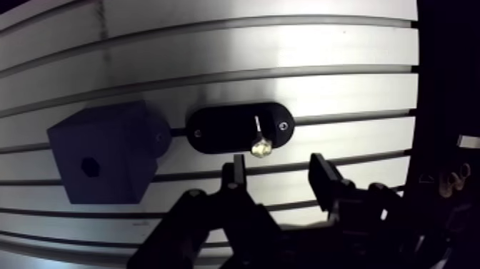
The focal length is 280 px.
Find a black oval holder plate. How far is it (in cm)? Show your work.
Location: (221, 128)
Opposite edges: (186, 132), (294, 123)
Size in pixels = √((294 - 186)² + (132 - 123)²) = 108 px
True size ≈ 10.2 cm
Distance = focal length × true size / size in pixels = 280 × 10.2 / 108 = 26.4 cm
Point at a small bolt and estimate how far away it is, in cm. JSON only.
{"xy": [283, 125], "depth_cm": 25.4}
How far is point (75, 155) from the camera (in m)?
0.205
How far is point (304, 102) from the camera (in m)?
0.259
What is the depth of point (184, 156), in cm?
28.0
